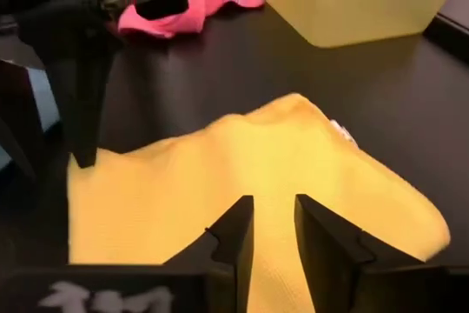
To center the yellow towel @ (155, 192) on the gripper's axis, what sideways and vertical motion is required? left by 71 mm, down by 31 mm
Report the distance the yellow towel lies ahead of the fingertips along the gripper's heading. 70 mm
